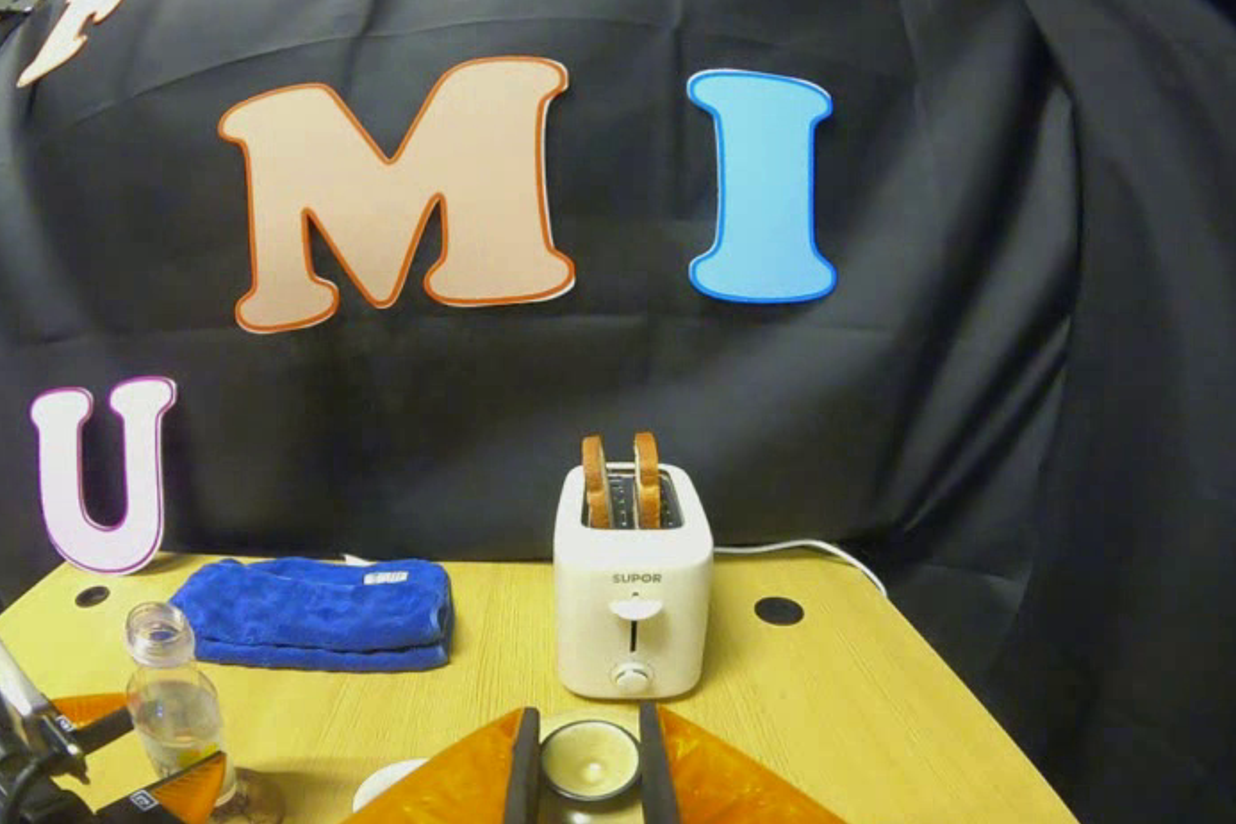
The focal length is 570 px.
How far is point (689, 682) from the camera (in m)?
0.450
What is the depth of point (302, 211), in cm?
50.9
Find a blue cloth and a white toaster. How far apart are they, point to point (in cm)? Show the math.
Blue cloth: pixel (309, 614), depth ~ 53.1 cm
White toaster: pixel (626, 569), depth ~ 40.4 cm
Difference across the image ~ 33.1 cm
Depth difference = 53.1 - 40.4 = 12.7 cm
Total distance = sqrt(difference across the image**2 + depth difference**2) = sqrt(33.1**2 + 12.7**2) = 35.5 cm
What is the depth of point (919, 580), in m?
0.696
